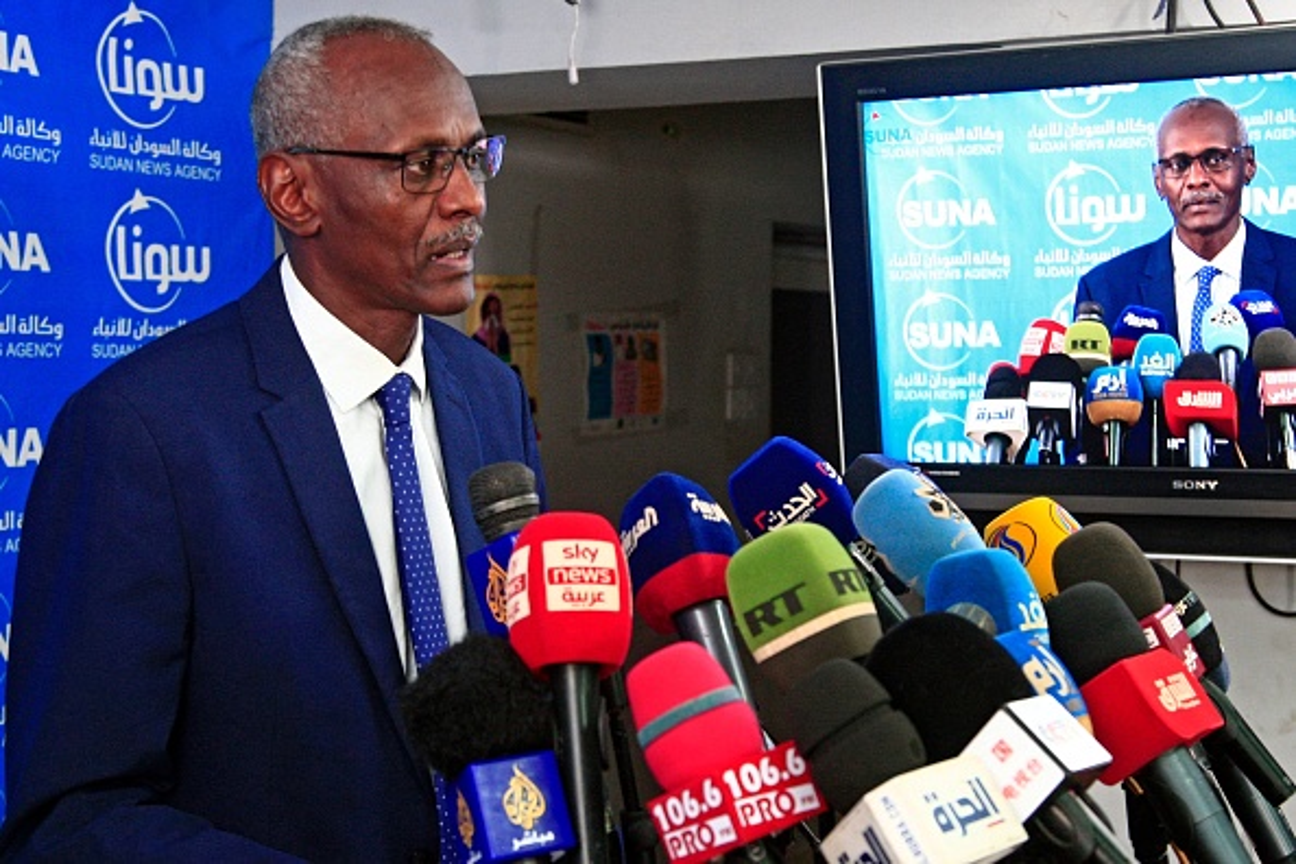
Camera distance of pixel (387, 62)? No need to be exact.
about 74 in

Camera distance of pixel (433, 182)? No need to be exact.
about 73 in

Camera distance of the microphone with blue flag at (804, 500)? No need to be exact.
about 65 in

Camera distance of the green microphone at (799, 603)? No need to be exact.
about 54 in

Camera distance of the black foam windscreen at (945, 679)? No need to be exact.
about 51 in

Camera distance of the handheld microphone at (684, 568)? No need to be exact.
about 59 in

